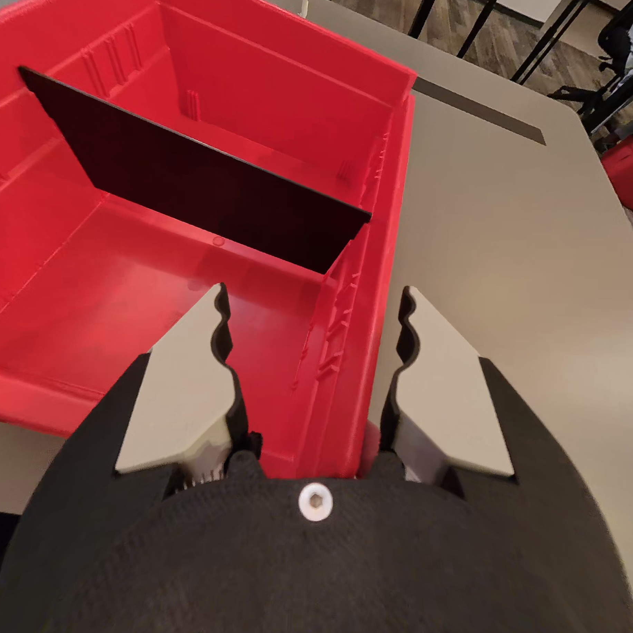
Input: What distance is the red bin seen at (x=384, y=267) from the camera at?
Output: about 12.7 cm
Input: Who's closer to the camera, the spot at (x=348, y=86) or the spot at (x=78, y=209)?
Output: the spot at (x=78, y=209)
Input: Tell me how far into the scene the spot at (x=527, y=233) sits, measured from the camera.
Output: about 34.0 cm
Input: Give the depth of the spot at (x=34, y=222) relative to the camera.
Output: about 16.8 cm
